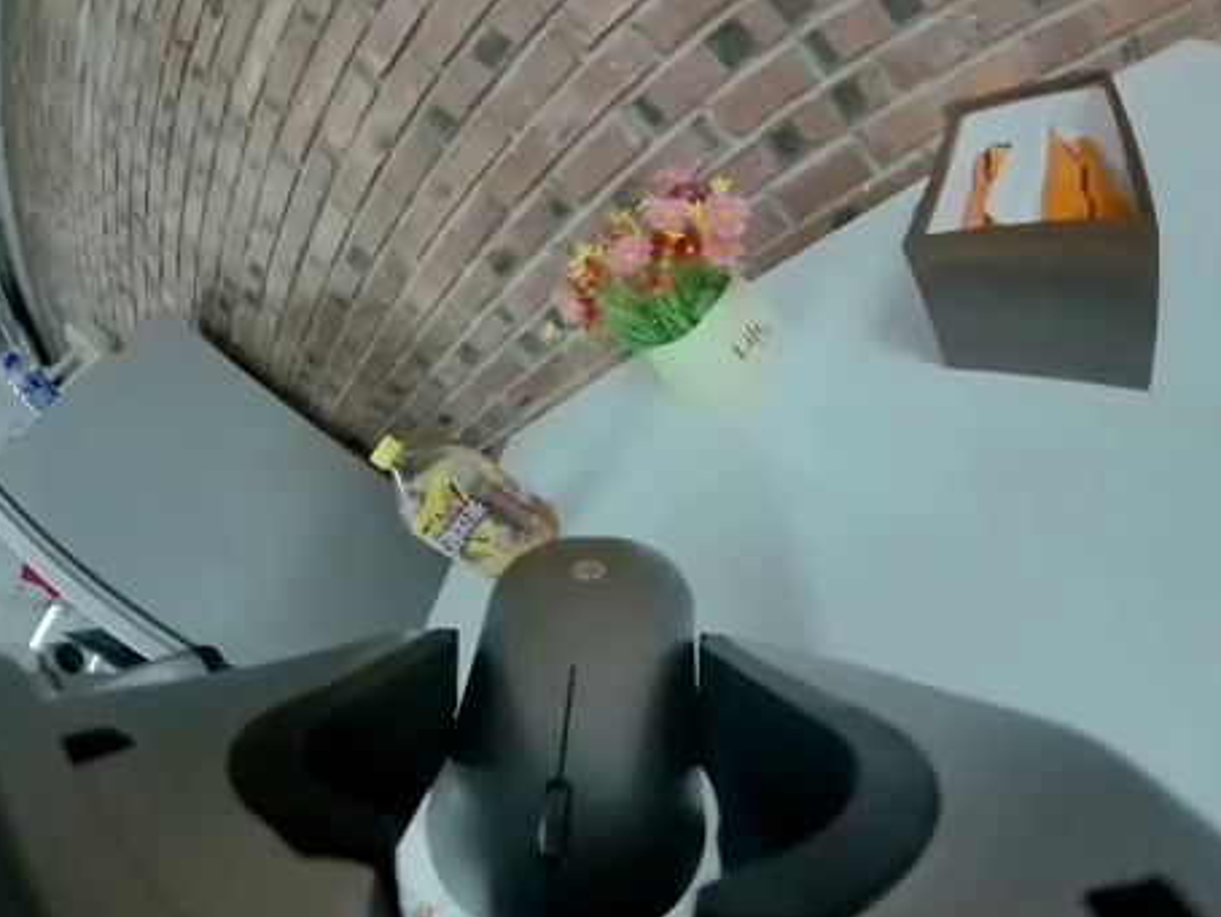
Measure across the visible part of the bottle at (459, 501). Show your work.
Actual size ≈ 10.8 cm
Opposite edges: (425, 544), (492, 460)
Apparent size = √((492 − 425)² + (544 − 460)²) = 107 px
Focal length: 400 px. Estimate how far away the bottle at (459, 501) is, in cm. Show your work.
Distance = focal length × actual size / apparent size = 400 × 10.8 / 107 = 40.4 cm
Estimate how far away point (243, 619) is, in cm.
57.1
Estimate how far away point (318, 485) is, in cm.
77.2
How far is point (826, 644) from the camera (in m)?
0.179
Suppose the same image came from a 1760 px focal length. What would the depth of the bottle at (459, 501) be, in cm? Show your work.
Distance = focal length × actual size / apparent size = 1760 × 10.8 / 107 = 177.6 cm
